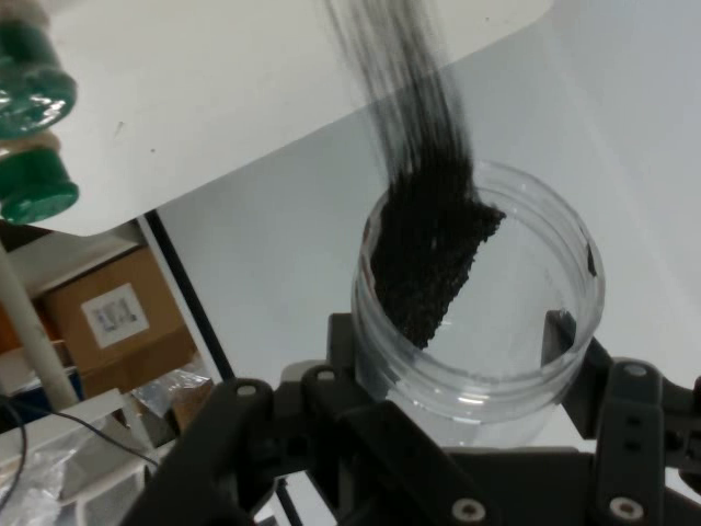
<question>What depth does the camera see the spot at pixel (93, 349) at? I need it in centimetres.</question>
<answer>130.6</answer>
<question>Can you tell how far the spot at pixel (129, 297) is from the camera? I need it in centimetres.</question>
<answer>130.4</answer>
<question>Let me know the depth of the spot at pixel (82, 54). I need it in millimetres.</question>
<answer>401</answer>
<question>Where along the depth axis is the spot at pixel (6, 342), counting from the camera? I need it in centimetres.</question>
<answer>114.4</answer>
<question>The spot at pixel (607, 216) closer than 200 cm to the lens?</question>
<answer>Yes.</answer>
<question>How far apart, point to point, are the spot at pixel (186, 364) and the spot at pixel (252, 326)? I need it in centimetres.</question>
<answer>21.7</answer>
